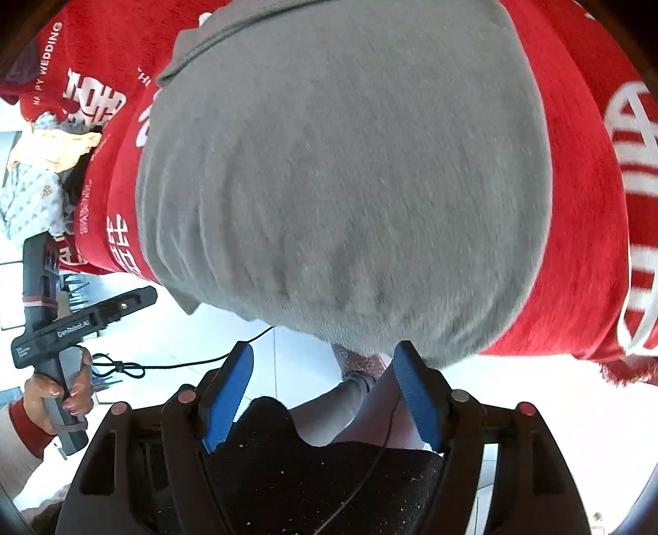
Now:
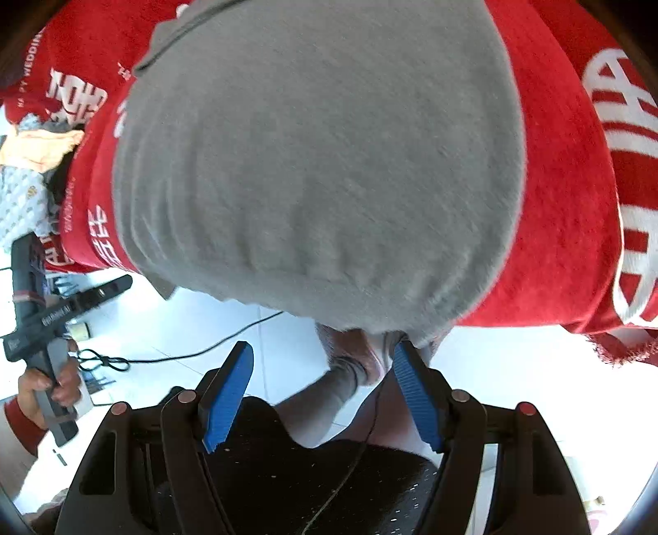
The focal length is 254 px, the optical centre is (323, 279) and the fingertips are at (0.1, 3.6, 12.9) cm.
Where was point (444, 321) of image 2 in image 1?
[465, 353]
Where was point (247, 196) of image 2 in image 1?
[285, 228]
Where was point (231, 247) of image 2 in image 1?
[267, 277]
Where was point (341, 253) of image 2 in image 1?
[376, 292]
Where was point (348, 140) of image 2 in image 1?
[386, 185]
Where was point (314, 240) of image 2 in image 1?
[351, 278]
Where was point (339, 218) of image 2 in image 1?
[376, 259]
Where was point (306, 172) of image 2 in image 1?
[344, 211]
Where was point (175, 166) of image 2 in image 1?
[207, 187]
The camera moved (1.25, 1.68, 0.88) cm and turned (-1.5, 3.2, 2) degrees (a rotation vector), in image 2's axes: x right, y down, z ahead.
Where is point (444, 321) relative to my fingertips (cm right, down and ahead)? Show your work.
In image 1: (465, 353)
Lens distortion: too large to triangulate
Estimated depth: about 14.5 cm
Right of the camera: about 7.6 cm
Down from the camera: about 2.6 cm
From the fingertips = (right, down, depth) - fingertips = (7.6, 2.6, 14.5) - (0.1, 3.6, 12.9) = (7.5, -1.0, 1.6) cm
Would closing now pinch that exact spot? no
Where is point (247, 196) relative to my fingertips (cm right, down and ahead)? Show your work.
In image 1: (285, 228)
Lens distortion: too large to triangulate
Estimated depth: about 14.3 cm
Right of the camera: about -4.6 cm
Down from the camera: about -5.1 cm
From the fingertips = (right, down, depth) - fingertips = (-4.6, -5.1, 14.3) - (0.1, 3.6, 12.9) = (-4.7, -8.7, 1.4) cm
Would closing now pinch that exact spot? no
